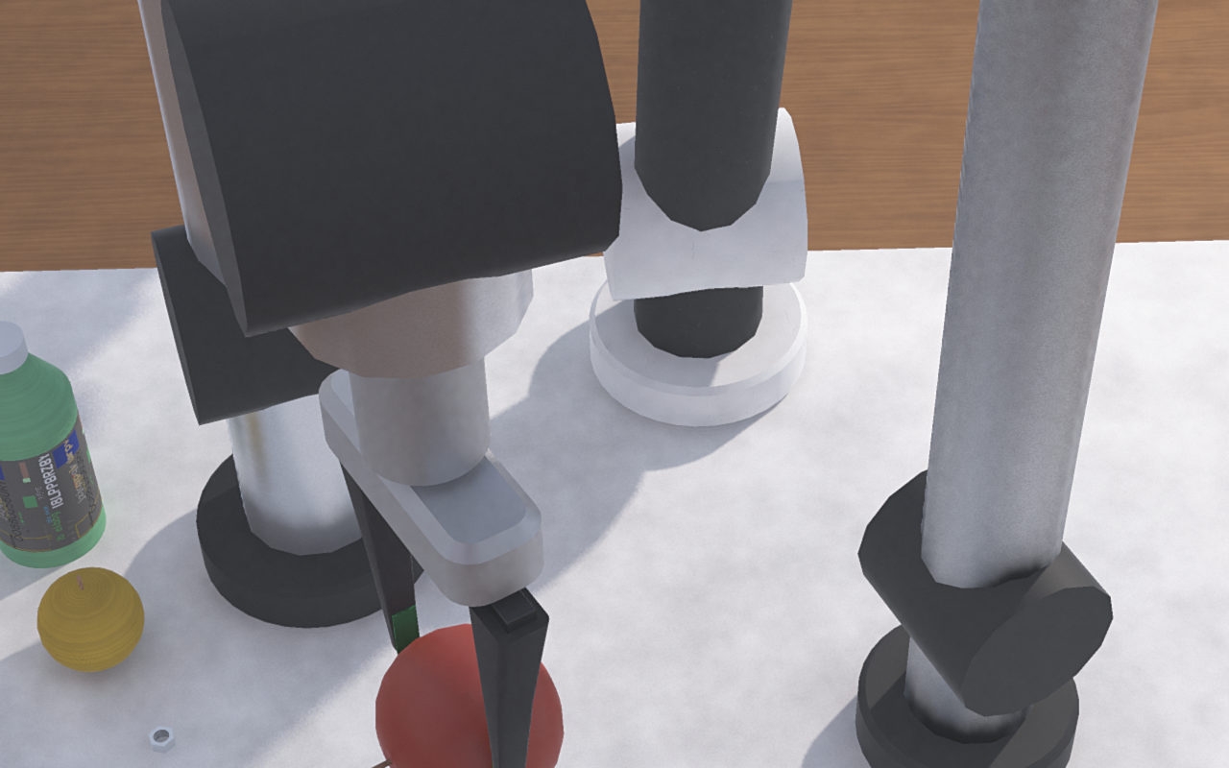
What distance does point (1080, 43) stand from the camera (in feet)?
3.021

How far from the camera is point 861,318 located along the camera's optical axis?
1.535 meters

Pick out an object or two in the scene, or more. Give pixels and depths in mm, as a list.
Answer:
- nut (161, 733): 1308 mm

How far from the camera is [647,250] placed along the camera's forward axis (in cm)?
137.8

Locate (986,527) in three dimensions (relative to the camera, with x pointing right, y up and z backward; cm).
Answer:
(18.0, -6.9, -112.9)

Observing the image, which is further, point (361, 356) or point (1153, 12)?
point (1153, 12)

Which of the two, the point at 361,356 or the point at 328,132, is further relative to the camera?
the point at 361,356

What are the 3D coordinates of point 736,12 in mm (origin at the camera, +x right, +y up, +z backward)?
(63, 190, -1194)

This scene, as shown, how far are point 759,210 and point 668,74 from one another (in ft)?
0.492

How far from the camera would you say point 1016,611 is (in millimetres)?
1146

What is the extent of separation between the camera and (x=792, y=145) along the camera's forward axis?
54.45 inches

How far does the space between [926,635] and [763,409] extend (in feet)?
1.027

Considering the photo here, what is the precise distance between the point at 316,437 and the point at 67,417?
0.517 feet

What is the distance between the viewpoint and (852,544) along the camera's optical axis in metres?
1.398

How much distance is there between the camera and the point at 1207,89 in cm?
269.8

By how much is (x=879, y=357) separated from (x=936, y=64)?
1.301 meters

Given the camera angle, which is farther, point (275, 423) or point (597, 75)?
point (275, 423)

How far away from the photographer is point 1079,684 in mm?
1321
